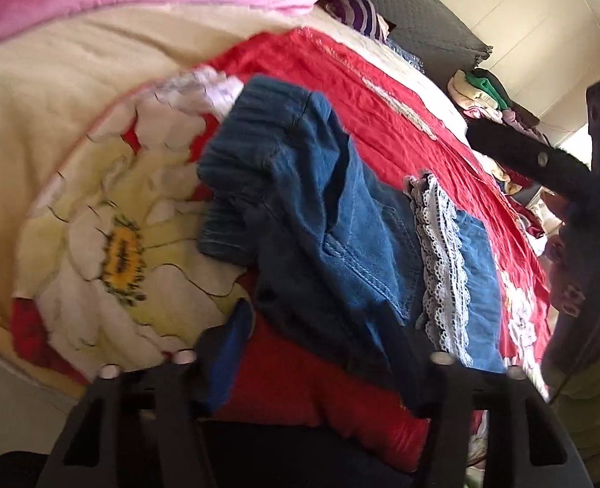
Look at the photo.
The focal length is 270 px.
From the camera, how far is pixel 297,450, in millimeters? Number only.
114
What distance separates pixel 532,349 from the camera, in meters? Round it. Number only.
0.32
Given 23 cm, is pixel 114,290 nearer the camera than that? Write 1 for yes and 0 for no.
1
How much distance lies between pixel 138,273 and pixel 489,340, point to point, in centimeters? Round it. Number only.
32
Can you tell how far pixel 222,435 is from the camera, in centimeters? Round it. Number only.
11
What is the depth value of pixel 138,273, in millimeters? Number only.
110
